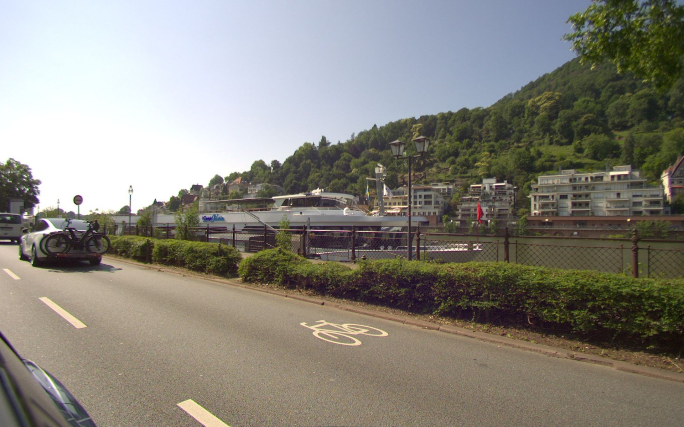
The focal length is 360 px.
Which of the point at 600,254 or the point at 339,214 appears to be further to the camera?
the point at 339,214

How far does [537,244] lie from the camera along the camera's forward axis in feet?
27.9

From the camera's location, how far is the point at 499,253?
908 cm

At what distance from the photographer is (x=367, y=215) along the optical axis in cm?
2871

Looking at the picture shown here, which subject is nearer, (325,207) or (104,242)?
(104,242)

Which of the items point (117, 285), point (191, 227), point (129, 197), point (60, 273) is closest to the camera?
point (117, 285)

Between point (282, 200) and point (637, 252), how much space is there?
90.6 ft

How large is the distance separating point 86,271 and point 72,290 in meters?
3.99

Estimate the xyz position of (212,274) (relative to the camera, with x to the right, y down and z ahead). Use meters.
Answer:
(-3.59, 1.74, 10.28)

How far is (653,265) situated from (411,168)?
232 inches

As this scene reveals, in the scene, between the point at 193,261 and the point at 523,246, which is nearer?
the point at 523,246

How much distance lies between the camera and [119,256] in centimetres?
1555

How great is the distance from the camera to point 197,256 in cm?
1073

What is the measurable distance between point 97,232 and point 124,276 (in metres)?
2.12

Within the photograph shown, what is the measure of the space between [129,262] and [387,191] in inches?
766

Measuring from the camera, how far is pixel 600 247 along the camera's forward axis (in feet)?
25.4

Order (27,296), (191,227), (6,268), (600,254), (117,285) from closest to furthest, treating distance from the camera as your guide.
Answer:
(27,296) < (600,254) < (117,285) < (6,268) < (191,227)

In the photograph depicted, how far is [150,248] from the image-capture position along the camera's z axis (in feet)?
44.9

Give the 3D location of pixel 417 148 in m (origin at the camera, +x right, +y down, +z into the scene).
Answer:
(2.29, -1.76, 10.02)

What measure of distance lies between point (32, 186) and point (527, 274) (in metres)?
101

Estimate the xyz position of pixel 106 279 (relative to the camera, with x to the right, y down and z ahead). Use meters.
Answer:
(-6.17, 1.75, 9.53)

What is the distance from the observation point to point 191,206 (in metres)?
21.4

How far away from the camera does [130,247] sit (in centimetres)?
1432
